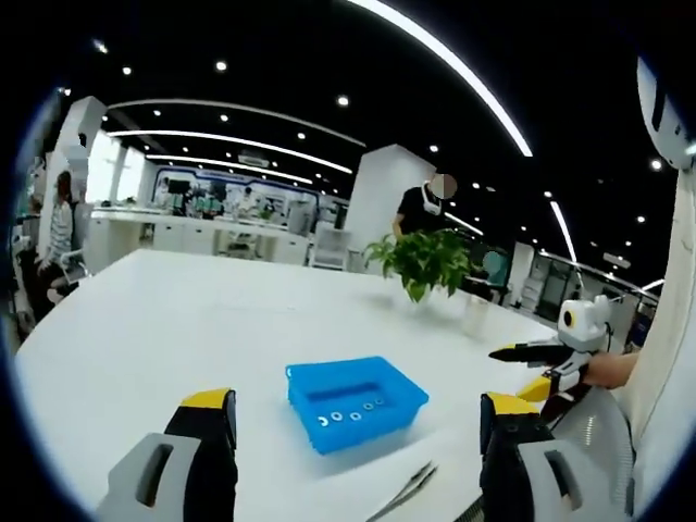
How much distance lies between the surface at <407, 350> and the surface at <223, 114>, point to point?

4.653 metres.

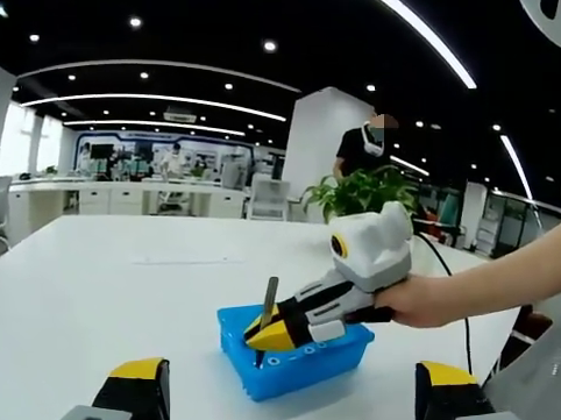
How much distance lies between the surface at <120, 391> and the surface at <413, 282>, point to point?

0.245 metres.

